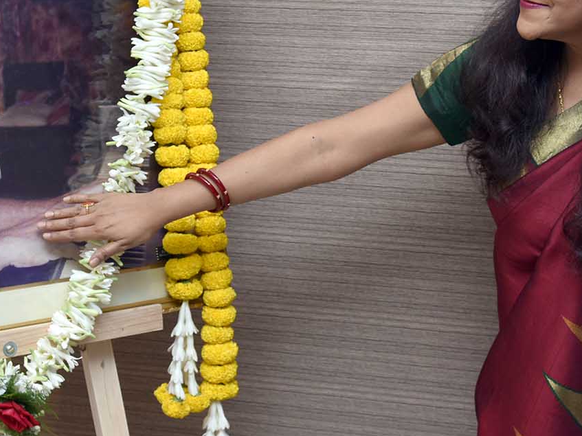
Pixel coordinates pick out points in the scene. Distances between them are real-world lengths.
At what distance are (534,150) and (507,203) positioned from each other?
87 millimetres

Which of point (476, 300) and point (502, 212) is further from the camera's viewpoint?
point (476, 300)

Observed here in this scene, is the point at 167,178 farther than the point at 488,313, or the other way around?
the point at 488,313

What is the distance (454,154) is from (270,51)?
372mm

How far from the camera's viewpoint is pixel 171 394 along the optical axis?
5.18ft

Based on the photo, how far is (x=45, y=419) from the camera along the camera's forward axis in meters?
1.99

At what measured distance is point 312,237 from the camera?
185 centimetres

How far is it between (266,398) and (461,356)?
370mm

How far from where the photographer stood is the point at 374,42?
1745 millimetres

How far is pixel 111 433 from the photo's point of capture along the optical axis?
59.6 inches

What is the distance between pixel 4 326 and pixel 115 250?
183 millimetres

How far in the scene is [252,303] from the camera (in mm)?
1887

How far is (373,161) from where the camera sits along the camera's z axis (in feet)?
5.09

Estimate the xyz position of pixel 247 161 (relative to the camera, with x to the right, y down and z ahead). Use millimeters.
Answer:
(-66, -84, 1504)

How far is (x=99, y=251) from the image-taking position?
1432 mm

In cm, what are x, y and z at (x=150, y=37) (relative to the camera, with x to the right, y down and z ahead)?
(-21, -26, 146)

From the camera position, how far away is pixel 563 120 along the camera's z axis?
4.62 feet

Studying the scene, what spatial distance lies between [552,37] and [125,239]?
646mm

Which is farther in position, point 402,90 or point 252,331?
point 252,331

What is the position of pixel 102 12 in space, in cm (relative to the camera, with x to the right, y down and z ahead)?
(-28, -30, 145)

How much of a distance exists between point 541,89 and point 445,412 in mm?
694
